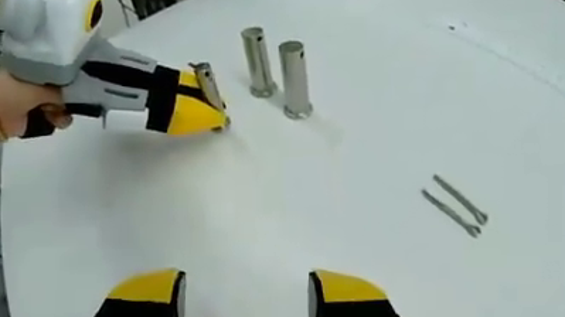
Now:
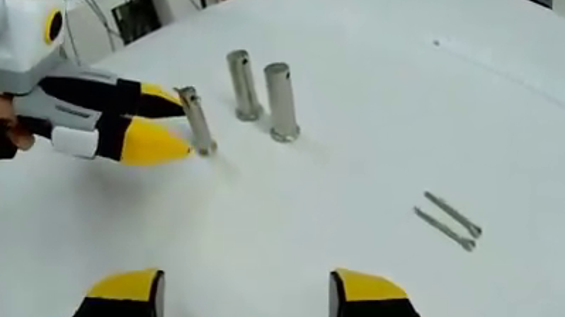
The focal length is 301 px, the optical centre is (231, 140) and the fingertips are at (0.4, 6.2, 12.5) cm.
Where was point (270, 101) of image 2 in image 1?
[283, 79]
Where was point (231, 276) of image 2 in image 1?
[242, 253]
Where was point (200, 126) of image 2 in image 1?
[214, 102]
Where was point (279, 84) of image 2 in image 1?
[293, 62]
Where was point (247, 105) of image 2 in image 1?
[261, 82]
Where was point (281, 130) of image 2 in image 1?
[294, 108]
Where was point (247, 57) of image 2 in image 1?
[261, 34]
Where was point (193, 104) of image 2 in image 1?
[208, 79]
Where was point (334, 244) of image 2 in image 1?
[343, 226]
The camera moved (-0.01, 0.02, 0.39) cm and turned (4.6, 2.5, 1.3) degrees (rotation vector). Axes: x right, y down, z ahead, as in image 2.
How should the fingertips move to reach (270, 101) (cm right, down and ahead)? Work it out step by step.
In image 1: (283, 79)
Lens distortion: small
With the camera's turn undone = (283, 79) rotated by (-4.6, -2.5, -1.3) degrees = (268, 103)
Shift in x = 268 - 270 = -2 px, too small to triangulate
Depth by eye ≈ 23.5 cm
Right of the camera = (x - centre x) * depth / focal length = (270 - 231) * 23.5 / 301 = 3.0 cm
Down from the camera = (y - centre y) * depth / focal length = (101 - 140) * 23.5 / 301 = -3.0 cm
Offset = (right, down, depth) - fingertips = (3.0, -3.0, 23.5) - (0.4, 6.2, 12.5) = (2.6, -9.2, 11.0) cm
Between the fingers? no
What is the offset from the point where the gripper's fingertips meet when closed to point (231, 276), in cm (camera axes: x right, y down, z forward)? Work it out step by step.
In image 1: (242, 253)
Lens distortion: small
With the camera's turn undone = (242, 253) rotated by (-4.6, -2.5, -1.3) degrees = (232, 281)
Shift in y = 281 - 276 = 5 px, too small to triangulate
Depth by eye ≈ 17.0 cm
Right of the camera ≈ 0.0 cm
Down from the camera ≈ 8.3 cm
Offset = (right, down, depth) - fingertips = (0.0, 8.3, 17.0) - (0.4, 6.2, 12.5) = (-0.4, 2.1, 4.5) cm
Between the fingers? no
